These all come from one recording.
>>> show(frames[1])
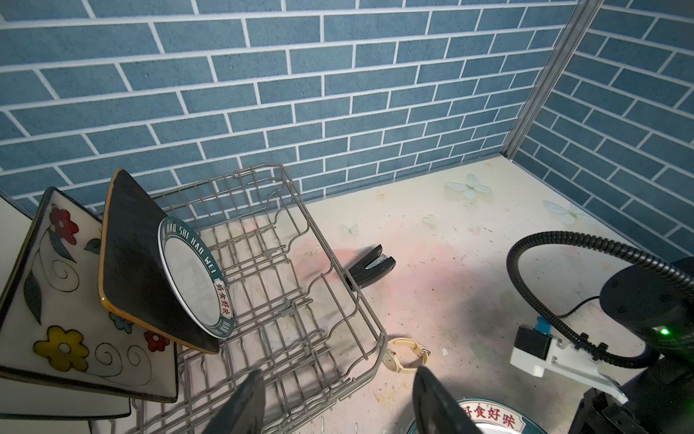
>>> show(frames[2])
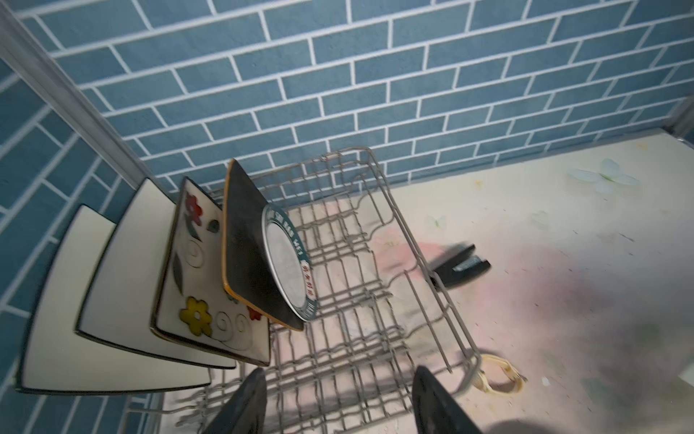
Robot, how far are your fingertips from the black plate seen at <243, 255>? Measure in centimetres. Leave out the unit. 24.3
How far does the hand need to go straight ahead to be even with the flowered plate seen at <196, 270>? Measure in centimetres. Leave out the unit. 18.6
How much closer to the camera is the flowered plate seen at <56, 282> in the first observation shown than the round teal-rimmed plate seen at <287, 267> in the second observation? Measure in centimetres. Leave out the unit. 14.2
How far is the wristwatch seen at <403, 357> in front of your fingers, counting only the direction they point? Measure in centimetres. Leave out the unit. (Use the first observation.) 19.1
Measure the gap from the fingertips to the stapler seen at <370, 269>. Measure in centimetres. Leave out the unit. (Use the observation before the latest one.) 35.5
